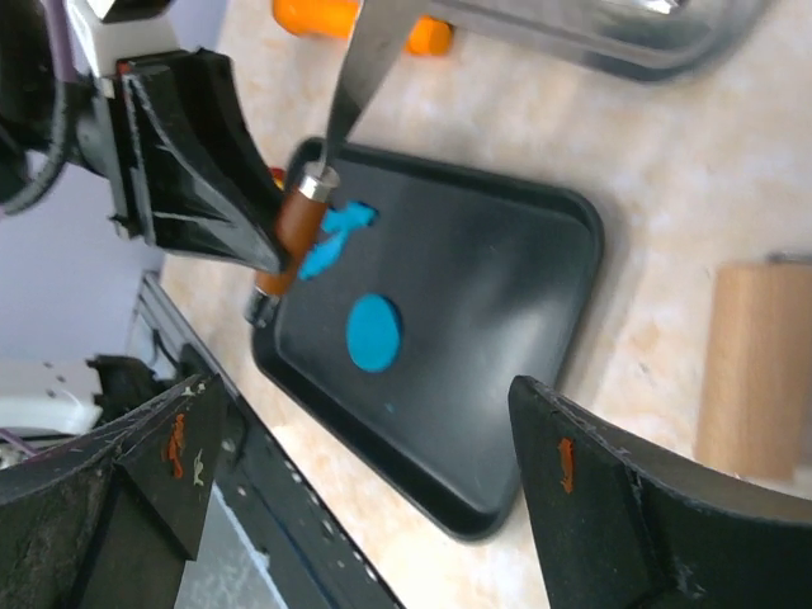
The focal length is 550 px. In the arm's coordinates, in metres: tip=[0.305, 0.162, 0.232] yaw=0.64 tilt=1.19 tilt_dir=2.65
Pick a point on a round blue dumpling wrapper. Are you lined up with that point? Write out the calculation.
Round blue dumpling wrapper: pixel (372, 333)
Spot straight below the gripper: (658, 382)
Offset right in the picture ≈ -0.231 m
Offset up in the picture ≈ 0.041 m
Picture right, in the arm's axes = (cos(yaw), sin(yaw)) = (cos(0.64), sin(0.64)) = (0.802, 0.597)
Picture up, in the arm's axes = (-sin(yaw), cos(yaw)) = (-0.597, 0.802)
Move = offset right × picture right + offset up × picture up = -0.231 × (0.802, 0.597) + 0.041 × (-0.597, 0.802) = (-0.210, -0.105) m
New position = tip + move = (0.305, 0.162) + (-0.210, -0.105) = (0.095, 0.057) m
Distance to move = √((-0.210)² + (-0.105)²) = 0.235 m
Lined up (within 0.02 m)? 0.235 ≥ 0.02, so no
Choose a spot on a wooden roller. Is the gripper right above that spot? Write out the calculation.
Wooden roller: pixel (768, 294)
Spot straight below the gripper: (658, 382)
Offset right in the picture ≈ 0.060 m
Offset up in the picture ≈ 0.037 m
Picture right, in the arm's axes = (cos(yaw), sin(yaw)) = (cos(0.64), sin(0.64)) = (0.802, 0.597)
Picture up, in the arm's axes = (-sin(yaw), cos(yaw)) = (-0.597, 0.802)
Move = offset right × picture right + offset up × picture up = 0.060 × (0.802, 0.597) + 0.037 × (-0.597, 0.802) = (0.026, 0.065) m
New position = tip + move = (0.305, 0.162) + (0.026, 0.065) = (0.331, 0.227) m
Distance to move = √(0.026² + 0.065²) = 0.070 m
Lined up (within 0.02 m)? 0.070 ≥ 0.02, so no
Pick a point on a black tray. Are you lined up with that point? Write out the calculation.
Black tray: pixel (477, 250)
Spot straight below the gripper: (658, 382)
Offset right in the picture ≈ -0.120 m
Offset up in the picture ≈ 0.094 m
Picture right, in the arm's axes = (cos(yaw), sin(yaw)) = (cos(0.64), sin(0.64)) = (0.802, 0.597)
Picture up, in the arm's axes = (-sin(yaw), cos(yaw)) = (-0.597, 0.802)
Move = offset right × picture right + offset up × picture up = -0.120 × (0.802, 0.597) + 0.094 × (-0.597, 0.802) = (-0.152, 0.004) m
New position = tip + move = (0.305, 0.162) + (-0.152, 0.004) = (0.153, 0.166) m
Distance to move = √((-0.152)² + 0.004²) = 0.152 m
Lined up (within 0.02 m)? 0.152 ≥ 0.02, so no
